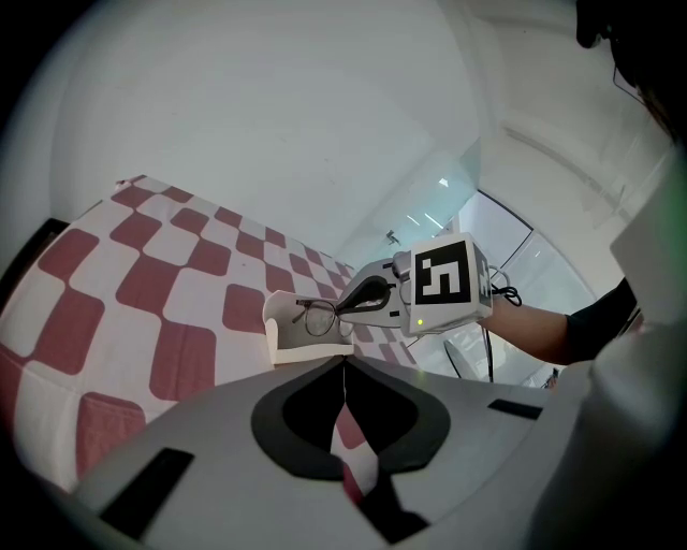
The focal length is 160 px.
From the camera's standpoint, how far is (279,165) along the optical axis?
78.0cm

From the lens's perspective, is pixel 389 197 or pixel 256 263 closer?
pixel 256 263

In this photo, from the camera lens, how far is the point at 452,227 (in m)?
2.909

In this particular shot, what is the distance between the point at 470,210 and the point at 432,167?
1.578m

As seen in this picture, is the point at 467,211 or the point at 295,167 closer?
the point at 295,167

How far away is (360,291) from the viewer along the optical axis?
0.758ft

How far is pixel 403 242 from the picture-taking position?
5.711ft

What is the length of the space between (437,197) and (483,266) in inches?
70.33

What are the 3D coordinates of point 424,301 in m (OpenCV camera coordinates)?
(0.074, 0.023, 0.135)

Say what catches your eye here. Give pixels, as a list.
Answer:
- glasses [316, 316]

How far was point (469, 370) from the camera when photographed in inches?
44.38

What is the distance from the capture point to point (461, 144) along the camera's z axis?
3.603 ft

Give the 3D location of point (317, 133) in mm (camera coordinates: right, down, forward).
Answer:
(-139, -795, 733)

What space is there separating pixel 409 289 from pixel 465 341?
211.9 centimetres

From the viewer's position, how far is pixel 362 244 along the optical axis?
1565 millimetres

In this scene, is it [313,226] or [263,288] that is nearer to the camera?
[263,288]

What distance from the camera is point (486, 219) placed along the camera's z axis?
1.897 metres

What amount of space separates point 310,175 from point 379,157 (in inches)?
20.46
